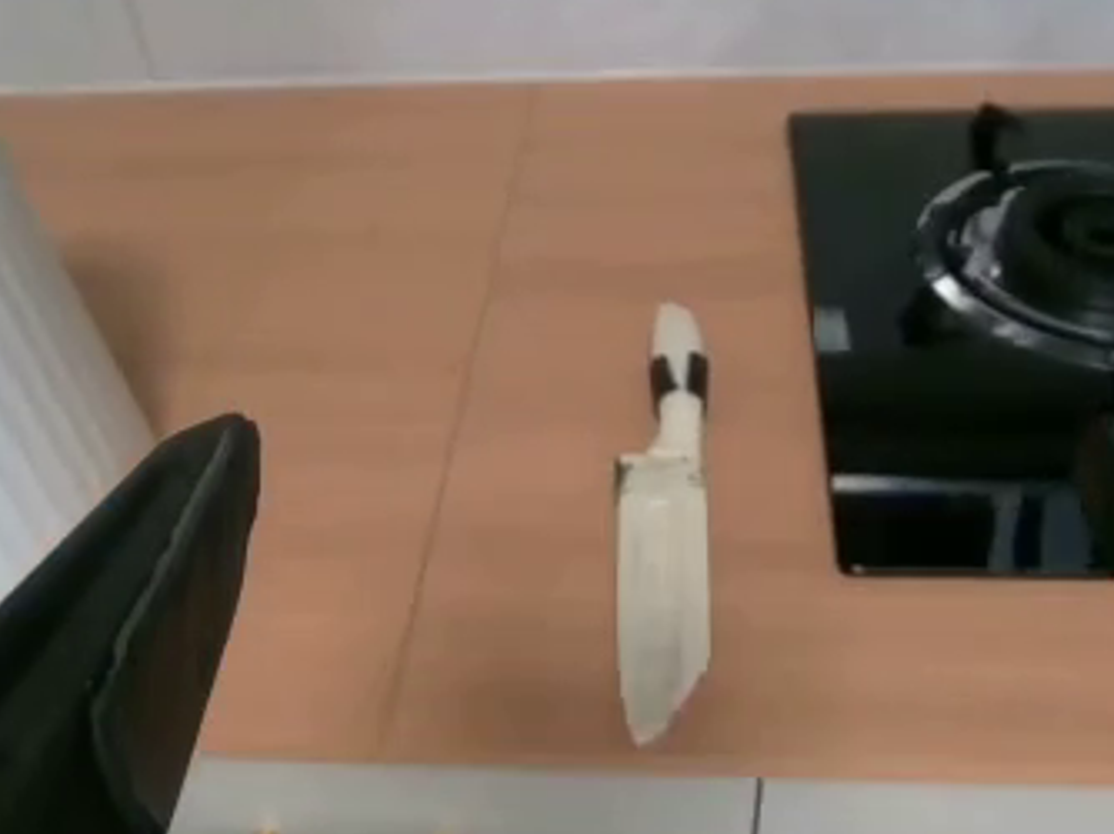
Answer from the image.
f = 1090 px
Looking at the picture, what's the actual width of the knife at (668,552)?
I'd estimate 0.040m.
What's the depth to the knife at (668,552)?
The knife at (668,552) sits about 0.450m away.
